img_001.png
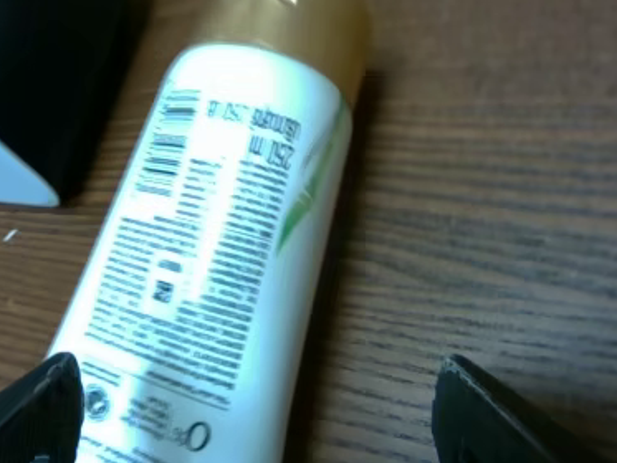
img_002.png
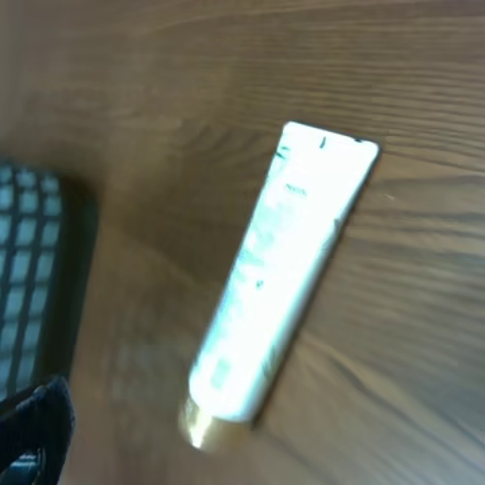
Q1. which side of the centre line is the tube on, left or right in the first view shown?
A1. left

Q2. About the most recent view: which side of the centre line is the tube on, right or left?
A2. right

